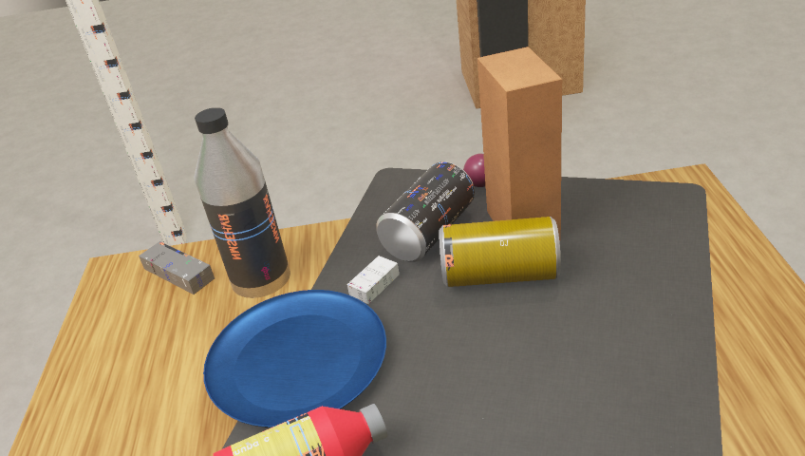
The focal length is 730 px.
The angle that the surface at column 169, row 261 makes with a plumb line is 90°.
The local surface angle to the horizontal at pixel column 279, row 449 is 17°.
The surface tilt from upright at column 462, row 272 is 6°.
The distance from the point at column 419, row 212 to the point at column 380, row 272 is 7.8 cm.
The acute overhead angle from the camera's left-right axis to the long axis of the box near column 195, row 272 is 37°.
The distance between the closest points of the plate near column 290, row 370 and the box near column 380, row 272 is 0.9 cm.
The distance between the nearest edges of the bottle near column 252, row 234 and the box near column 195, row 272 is 2.2 cm.
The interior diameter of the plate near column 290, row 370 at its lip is 17.9 cm.
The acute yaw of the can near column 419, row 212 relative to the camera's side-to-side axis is 57°.
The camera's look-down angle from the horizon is 36°.
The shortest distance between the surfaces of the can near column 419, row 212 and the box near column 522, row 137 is 1.3 cm.
